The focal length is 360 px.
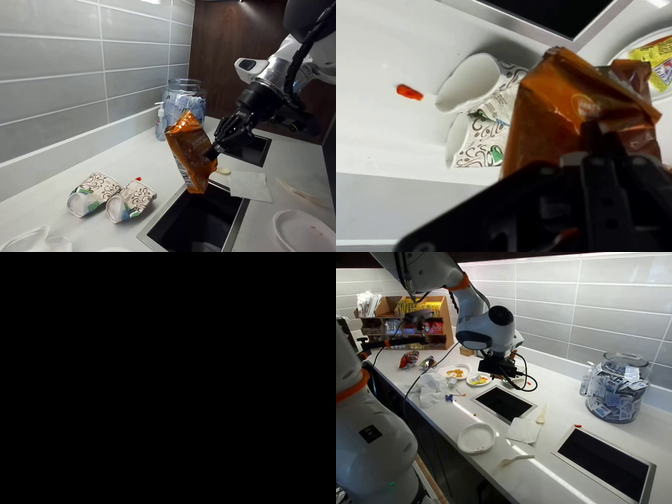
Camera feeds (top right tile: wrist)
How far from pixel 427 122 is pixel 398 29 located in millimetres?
158

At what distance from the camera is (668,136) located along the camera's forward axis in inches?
23.89

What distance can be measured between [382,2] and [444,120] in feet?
0.61

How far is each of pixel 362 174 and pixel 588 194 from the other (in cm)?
51.5

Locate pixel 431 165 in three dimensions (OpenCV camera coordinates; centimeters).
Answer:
(-10.9, 6.0, 56.6)

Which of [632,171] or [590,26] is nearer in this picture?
[632,171]

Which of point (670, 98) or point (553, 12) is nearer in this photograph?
point (553, 12)

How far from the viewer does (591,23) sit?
1.153 ft

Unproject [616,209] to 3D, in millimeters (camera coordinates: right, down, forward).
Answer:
(29, 22, 93)

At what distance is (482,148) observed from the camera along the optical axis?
1.510 ft

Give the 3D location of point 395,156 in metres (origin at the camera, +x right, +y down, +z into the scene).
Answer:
(-0.151, 0.042, 0.524)

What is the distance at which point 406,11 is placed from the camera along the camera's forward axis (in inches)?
12.35

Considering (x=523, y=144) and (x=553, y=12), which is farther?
(x=553, y=12)

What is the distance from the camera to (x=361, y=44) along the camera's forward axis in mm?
340

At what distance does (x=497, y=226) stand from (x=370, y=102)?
35.2 centimetres

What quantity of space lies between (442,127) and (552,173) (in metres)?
0.37

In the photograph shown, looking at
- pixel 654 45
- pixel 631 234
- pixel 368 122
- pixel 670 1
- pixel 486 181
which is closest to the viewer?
pixel 631 234

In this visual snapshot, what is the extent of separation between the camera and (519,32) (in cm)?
35.2

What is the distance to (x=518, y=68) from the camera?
0.35 m

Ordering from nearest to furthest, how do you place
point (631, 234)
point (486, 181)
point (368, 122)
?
point (631, 234) → point (368, 122) → point (486, 181)

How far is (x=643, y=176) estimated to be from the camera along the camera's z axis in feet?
0.38

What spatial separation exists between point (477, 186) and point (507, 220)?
0.56 metres

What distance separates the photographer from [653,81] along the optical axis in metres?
0.43
